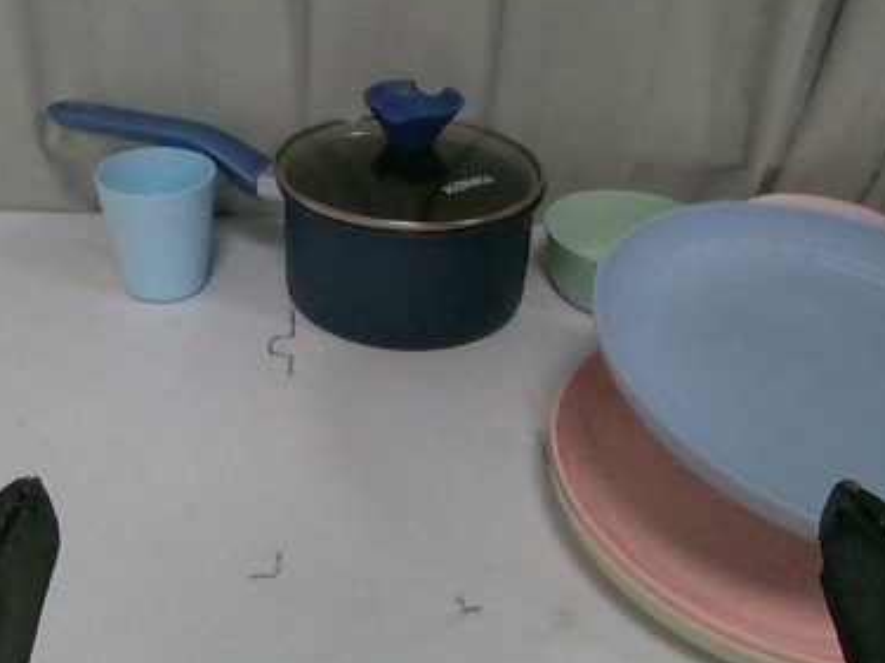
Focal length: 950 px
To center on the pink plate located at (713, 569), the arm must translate right.
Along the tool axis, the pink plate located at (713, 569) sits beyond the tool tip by 23 cm.
